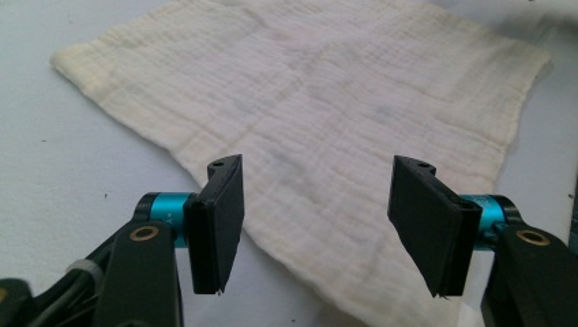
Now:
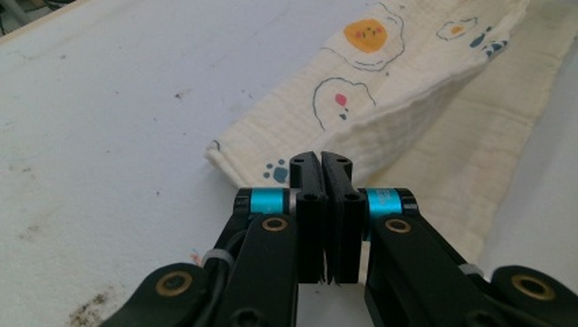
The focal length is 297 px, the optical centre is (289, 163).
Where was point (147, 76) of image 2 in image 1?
[103, 57]
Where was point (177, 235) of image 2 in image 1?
hidden
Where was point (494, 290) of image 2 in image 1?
on the gripper
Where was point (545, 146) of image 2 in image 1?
[518, 174]
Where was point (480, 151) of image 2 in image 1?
[460, 175]
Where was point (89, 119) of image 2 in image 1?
[20, 97]
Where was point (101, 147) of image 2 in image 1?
[34, 133]
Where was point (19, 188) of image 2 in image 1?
out of view
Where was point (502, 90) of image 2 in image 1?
[477, 116]
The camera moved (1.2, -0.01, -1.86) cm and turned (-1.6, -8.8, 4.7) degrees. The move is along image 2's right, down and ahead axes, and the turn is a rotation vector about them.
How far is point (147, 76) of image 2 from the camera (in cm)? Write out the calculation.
In image 1: (103, 57)
Lens distortion: small
With the camera's turn undone = (103, 57) rotated by (1.6, 8.8, -4.7) degrees = (152, 69)
Shift in y = 69 - 76 = -7 px, too small to triangulate
Estimated depth ≈ 25.3 cm
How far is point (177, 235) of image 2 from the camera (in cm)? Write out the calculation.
In image 1: hidden, so can't triangulate
Estimated depth ≈ 16.2 cm
